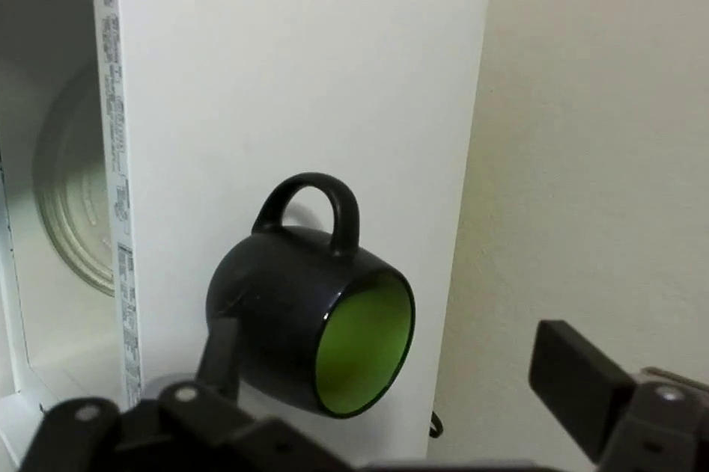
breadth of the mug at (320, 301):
123mm
